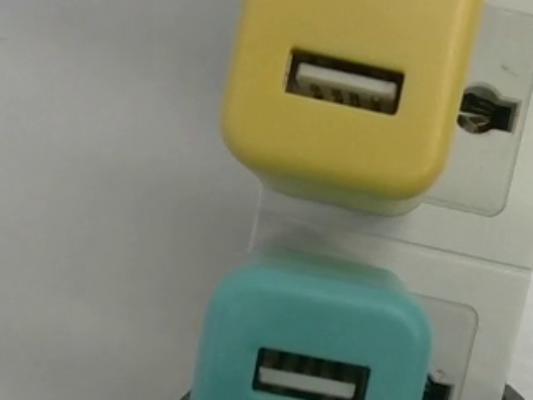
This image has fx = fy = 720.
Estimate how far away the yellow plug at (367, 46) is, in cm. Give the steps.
True size: about 2.4 cm
Edges: (240, 22), (467, 66)
Size in the image = sqrt((467 - 240)^2 + (66 - 22)^2) = 231 px
Depth = focal length * true size / size in the image = 720 * 2.4 / 231 = 7.5 cm
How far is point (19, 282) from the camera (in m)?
0.200
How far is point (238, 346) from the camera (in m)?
0.079
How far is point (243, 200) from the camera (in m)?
0.201
